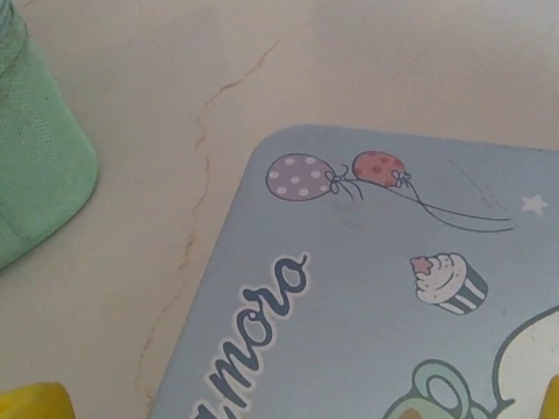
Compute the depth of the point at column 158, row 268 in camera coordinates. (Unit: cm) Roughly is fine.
21 centimeters
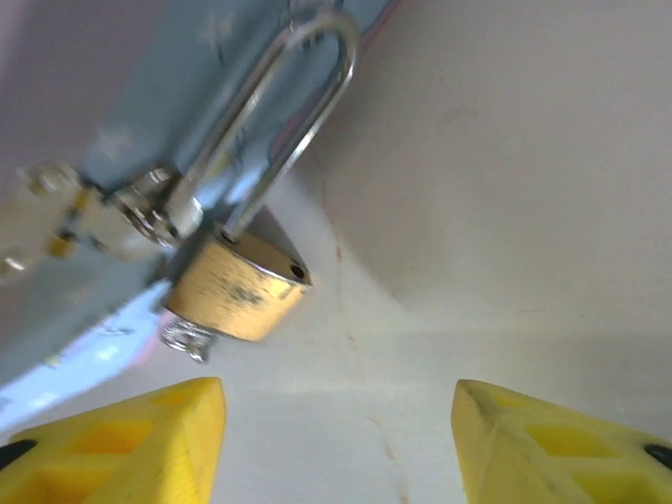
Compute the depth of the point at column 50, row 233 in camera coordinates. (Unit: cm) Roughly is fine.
6 centimeters
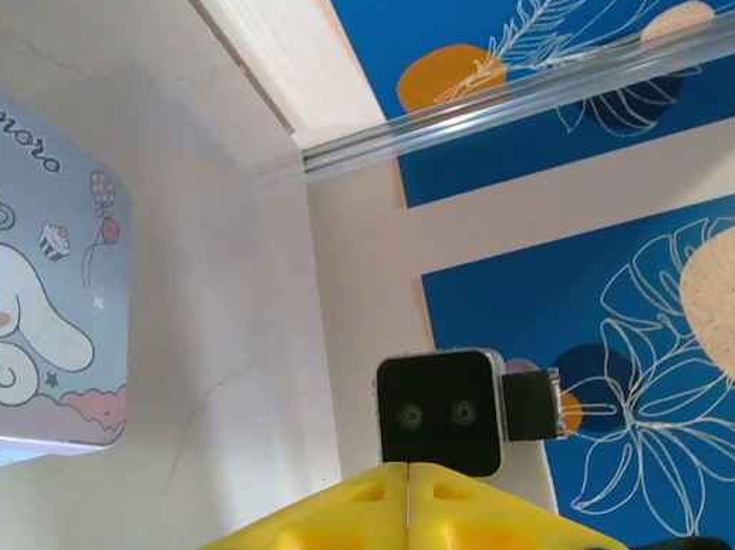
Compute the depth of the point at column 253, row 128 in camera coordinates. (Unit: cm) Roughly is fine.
69 centimeters
